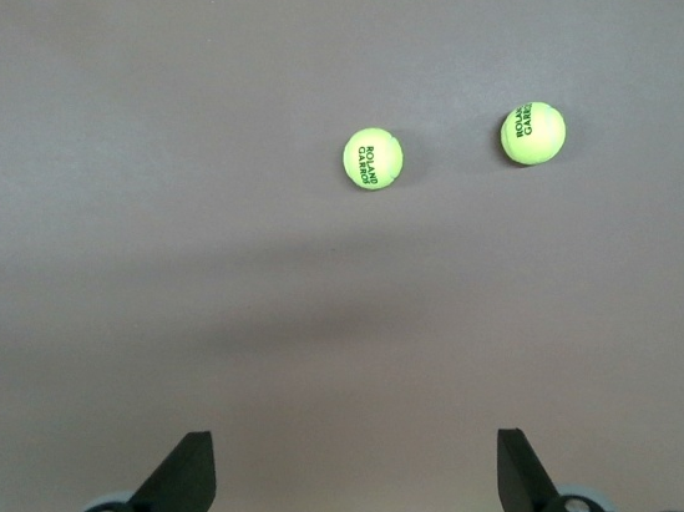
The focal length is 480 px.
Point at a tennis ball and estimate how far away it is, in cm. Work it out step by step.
Location: (532, 130)
Edge pixels: (501, 133), (565, 133)
Span in the image = 565 - 501 = 64 px
True span ≈ 6.7 cm
Depth = focal length * true span / span in the image = 480 * 6.7 / 64 = 50.2 cm
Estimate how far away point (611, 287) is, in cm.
60.1
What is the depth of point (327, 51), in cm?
56.1
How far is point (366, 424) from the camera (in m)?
0.66
